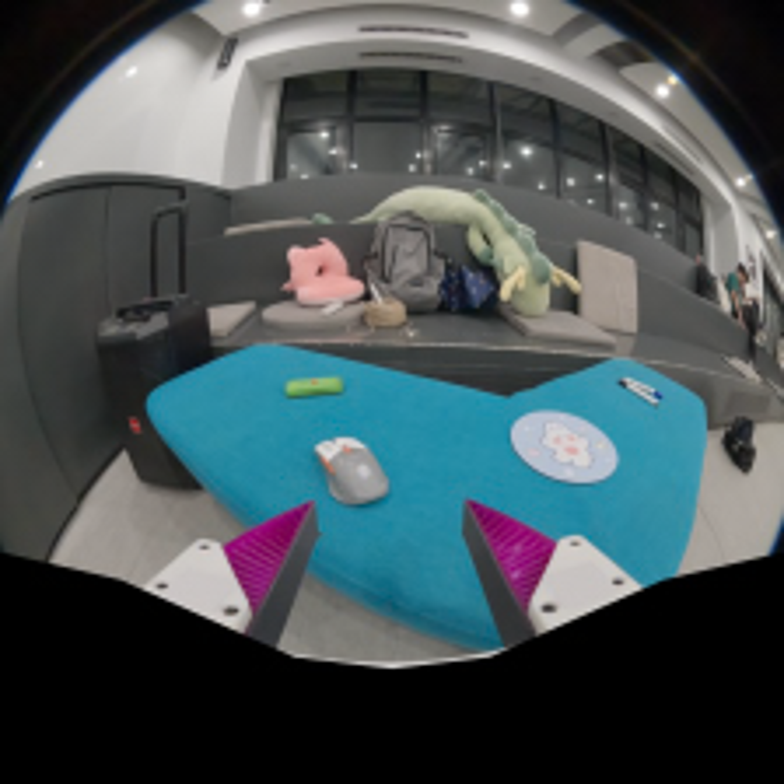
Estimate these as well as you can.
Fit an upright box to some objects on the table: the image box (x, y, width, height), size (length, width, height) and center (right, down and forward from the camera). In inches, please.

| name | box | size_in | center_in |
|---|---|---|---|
| gray computer mouse | [315, 438, 73, 66] | [3.9, 2.4, 1.4] | [-2.1, 3.9, 14.5] |

